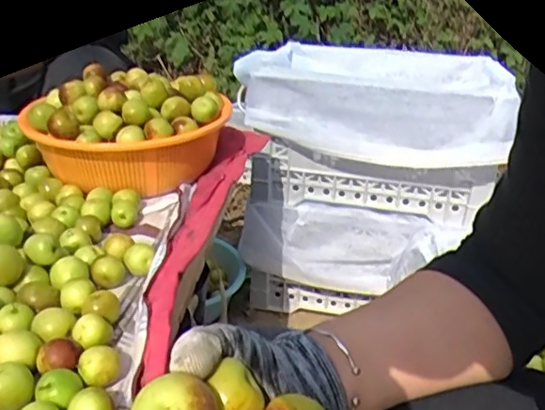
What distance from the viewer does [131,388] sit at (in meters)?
0.425

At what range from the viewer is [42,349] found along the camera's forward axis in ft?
1.386

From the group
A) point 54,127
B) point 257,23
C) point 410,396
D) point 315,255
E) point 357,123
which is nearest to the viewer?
point 410,396

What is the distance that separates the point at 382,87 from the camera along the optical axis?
89.6cm

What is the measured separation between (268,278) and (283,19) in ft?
4.147

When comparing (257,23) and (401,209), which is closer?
(401,209)

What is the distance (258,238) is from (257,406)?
830 millimetres

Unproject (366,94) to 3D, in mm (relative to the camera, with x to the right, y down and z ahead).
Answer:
(148, -173, 902)

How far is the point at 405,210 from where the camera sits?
0.991m

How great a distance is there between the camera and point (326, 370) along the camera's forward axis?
0.327 meters

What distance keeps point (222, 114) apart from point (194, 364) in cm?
52.0

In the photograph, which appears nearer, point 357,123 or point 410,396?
point 410,396

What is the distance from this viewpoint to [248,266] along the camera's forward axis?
1.120m

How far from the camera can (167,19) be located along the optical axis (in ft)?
7.249

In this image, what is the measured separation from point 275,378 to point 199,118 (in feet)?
1.469

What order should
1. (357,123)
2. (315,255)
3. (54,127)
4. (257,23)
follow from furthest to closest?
(257,23) > (315,255) > (357,123) > (54,127)

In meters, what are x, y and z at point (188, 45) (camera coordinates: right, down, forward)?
(-0.323, -0.611, 2.206)

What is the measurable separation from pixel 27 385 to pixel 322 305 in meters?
0.758

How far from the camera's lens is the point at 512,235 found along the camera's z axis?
382mm

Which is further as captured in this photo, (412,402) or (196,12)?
(196,12)

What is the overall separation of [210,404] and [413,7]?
2088mm

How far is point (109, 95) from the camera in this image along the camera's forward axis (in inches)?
26.39

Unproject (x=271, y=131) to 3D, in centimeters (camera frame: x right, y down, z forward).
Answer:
(-0.2, -12.0, 93.5)
